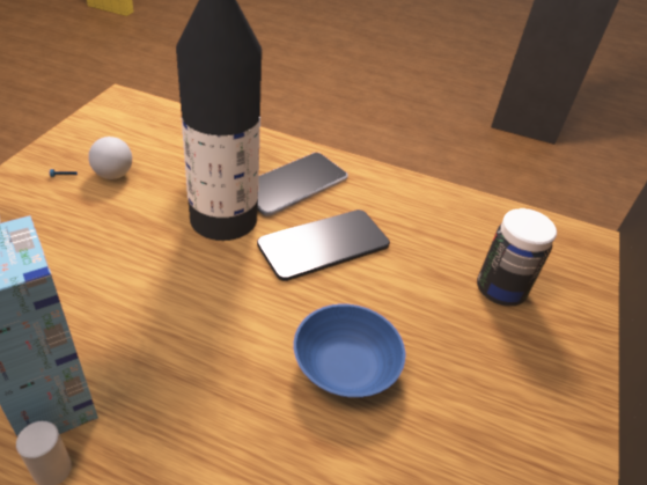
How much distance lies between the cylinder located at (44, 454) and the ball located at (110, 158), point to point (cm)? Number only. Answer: 41.1
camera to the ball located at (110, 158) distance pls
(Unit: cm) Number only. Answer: 74.8
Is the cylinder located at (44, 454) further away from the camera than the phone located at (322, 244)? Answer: nope
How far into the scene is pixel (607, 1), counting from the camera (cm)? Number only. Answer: 179.3
